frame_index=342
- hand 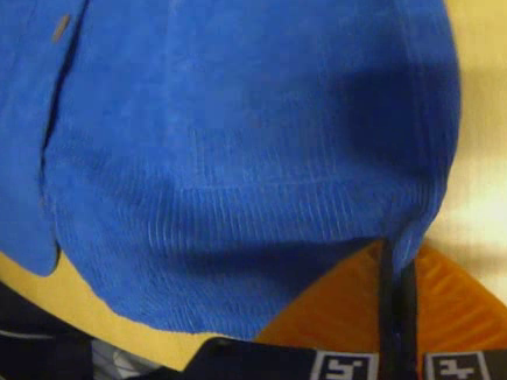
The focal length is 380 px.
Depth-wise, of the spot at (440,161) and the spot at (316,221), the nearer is the spot at (440,161).
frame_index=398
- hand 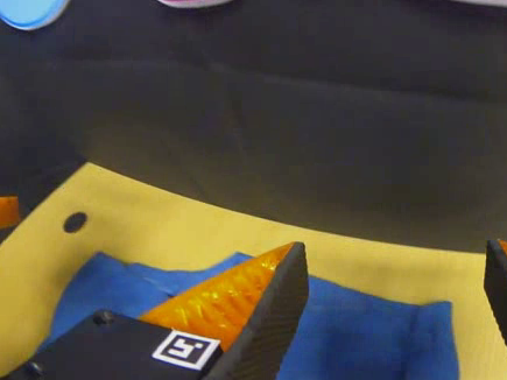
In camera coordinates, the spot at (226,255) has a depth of 48.5 centimetres.
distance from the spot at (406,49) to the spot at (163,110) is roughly 28.3 centimetres
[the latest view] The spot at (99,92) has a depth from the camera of 45.6 centimetres.
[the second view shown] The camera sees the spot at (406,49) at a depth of 18.9 centimetres.
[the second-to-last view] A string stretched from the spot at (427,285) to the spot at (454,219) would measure 4.2 centimetres.
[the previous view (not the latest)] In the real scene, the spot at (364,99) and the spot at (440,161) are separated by 4.1 centimetres, point to point.
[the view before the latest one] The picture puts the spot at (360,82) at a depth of 14.0 centimetres.
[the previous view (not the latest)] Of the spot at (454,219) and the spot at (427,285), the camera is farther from the spot at (454,219).
